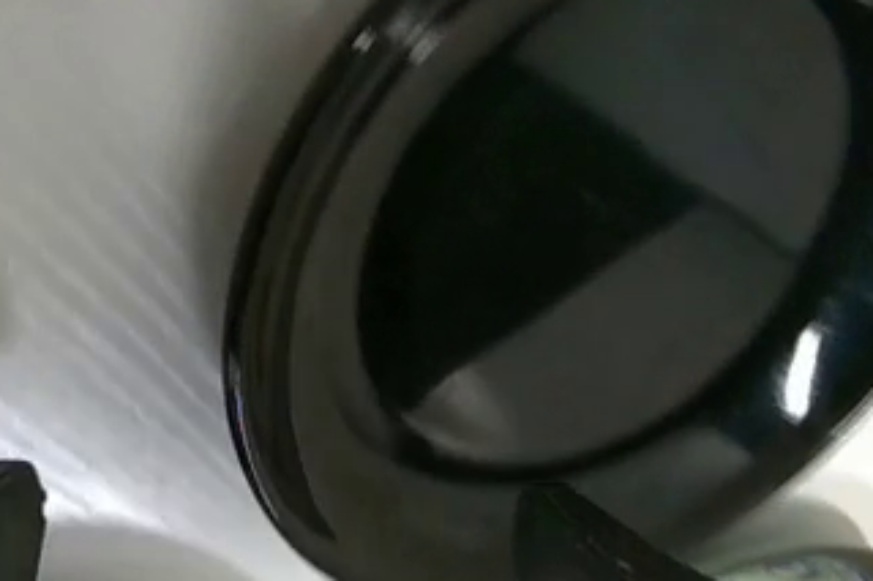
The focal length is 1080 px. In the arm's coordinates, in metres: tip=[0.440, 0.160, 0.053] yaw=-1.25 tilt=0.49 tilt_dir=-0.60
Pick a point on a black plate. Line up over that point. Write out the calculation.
Black plate: at (637, 184)
Going straight down, the gripper lands at: (231, 427)
Offset right in the picture ≈ 0.074 m
Offset up in the picture ≈ 0.024 m
Picture right, in the arm's axes = (cos(yaw), sin(yaw)) = (cos(-1.25), sin(-1.25)) = (0.315, -0.949)
Picture up, in the arm's axes = (-sin(yaw), cos(yaw)) = (0.949, 0.315)
Move = offset right · picture right + offset up · picture up = 0.074 · (0.315, -0.949) + 0.024 · (0.949, 0.315) = (0.046, -0.063) m
New position = tip + move = (0.440, 0.160) + (0.046, -0.063) = (0.486, 0.097) m
Length of the move = √(0.046² + (-0.063)²) = 0.078 m
Lined up before the move (within 0.02 m)? 0.078 ≥ 0.02, so no
